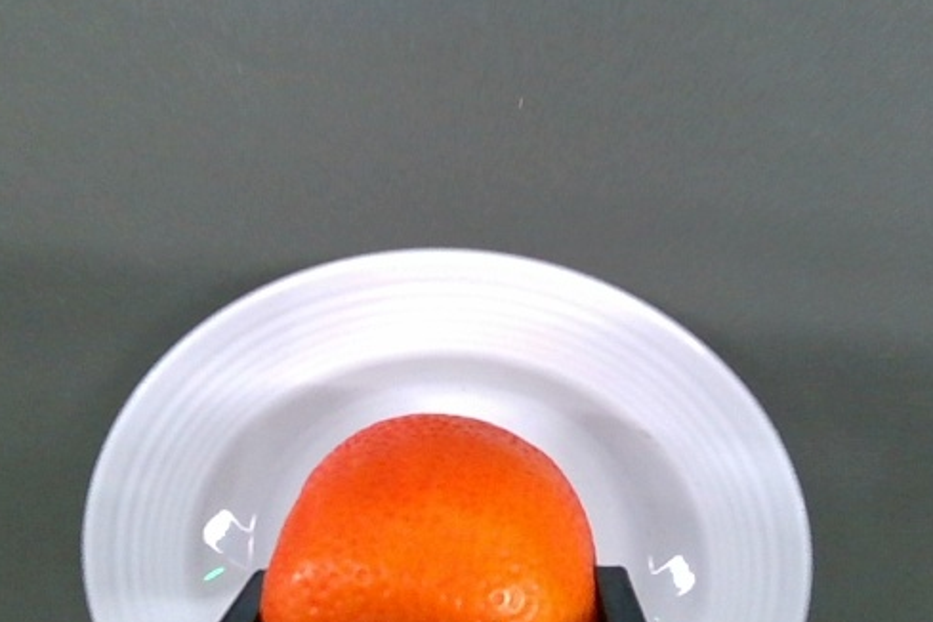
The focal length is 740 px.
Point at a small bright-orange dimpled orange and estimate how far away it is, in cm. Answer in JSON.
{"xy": [430, 601], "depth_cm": 11.8}
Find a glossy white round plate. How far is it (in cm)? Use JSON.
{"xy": [531, 346], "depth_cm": 20.7}
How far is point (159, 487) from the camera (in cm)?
21.8
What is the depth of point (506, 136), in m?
0.22
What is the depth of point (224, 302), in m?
0.23
